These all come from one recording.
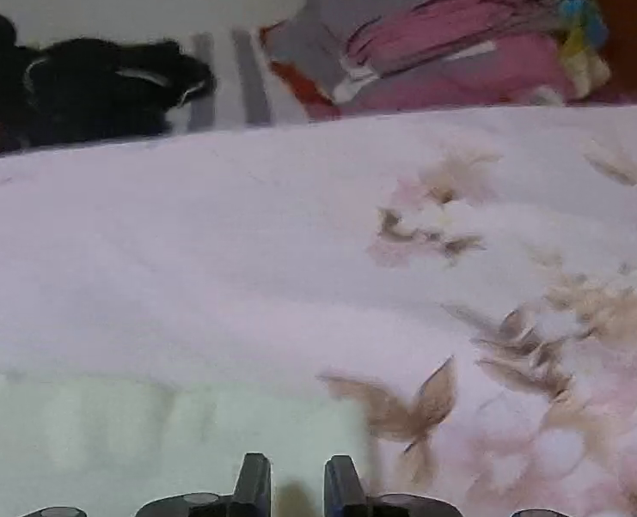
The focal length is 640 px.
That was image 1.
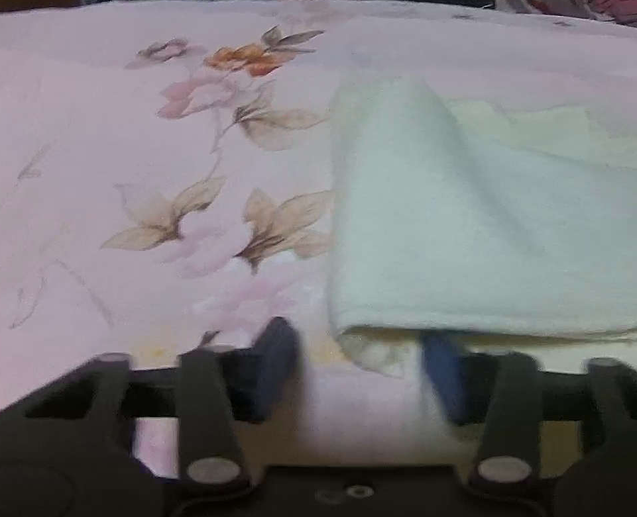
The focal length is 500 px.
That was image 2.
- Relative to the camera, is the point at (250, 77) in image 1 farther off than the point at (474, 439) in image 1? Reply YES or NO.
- YES
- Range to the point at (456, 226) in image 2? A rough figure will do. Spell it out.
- seven inches
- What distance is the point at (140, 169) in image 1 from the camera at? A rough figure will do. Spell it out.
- fourteen inches
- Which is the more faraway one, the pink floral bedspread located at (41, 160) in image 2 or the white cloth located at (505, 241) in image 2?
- the pink floral bedspread
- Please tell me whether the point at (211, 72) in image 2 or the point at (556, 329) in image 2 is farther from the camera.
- the point at (211, 72) in image 2
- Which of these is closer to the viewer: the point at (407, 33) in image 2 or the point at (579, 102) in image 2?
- the point at (579, 102) in image 2
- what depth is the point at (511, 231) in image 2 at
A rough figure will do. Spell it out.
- seven inches
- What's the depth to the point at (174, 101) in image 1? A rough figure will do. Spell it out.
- forty-six inches
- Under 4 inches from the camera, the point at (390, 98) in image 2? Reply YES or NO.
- NO
